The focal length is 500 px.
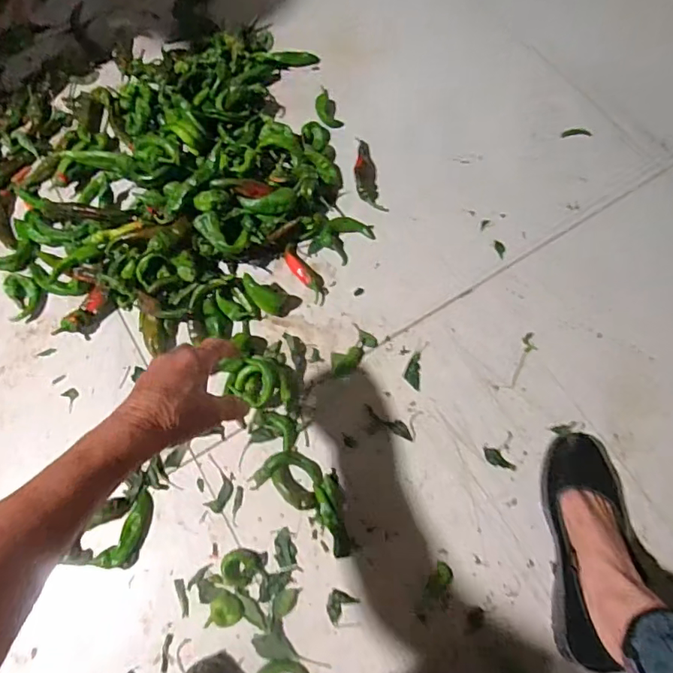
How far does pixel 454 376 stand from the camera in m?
0.663

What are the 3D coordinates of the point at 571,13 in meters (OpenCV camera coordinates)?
(0.422, -0.580, 0.903)

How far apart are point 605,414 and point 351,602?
15.40 inches

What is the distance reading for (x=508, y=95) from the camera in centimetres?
83.7

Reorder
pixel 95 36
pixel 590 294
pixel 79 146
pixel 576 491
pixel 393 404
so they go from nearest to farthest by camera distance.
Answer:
pixel 576 491
pixel 393 404
pixel 590 294
pixel 79 146
pixel 95 36

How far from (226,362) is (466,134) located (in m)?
0.526

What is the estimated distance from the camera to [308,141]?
0.792 m

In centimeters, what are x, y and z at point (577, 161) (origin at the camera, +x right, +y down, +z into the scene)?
(38.3, -27.8, 79.7)

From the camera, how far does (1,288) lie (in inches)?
27.75

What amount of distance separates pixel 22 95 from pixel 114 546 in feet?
2.366

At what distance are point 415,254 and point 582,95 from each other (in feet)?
1.427

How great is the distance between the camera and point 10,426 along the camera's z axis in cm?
65.9

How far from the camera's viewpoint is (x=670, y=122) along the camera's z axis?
820mm

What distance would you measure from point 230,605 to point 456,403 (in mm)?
357

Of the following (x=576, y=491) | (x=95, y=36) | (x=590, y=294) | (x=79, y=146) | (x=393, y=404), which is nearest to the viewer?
(x=576, y=491)

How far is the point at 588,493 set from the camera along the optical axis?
56.6 cm

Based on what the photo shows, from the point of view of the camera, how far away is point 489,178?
76.9cm

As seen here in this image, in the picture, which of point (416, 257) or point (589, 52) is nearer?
point (416, 257)

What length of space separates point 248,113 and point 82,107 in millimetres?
277

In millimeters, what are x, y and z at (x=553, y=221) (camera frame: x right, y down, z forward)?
(322, -171, 744)

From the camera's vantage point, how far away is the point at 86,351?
680mm

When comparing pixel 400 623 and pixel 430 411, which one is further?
pixel 430 411
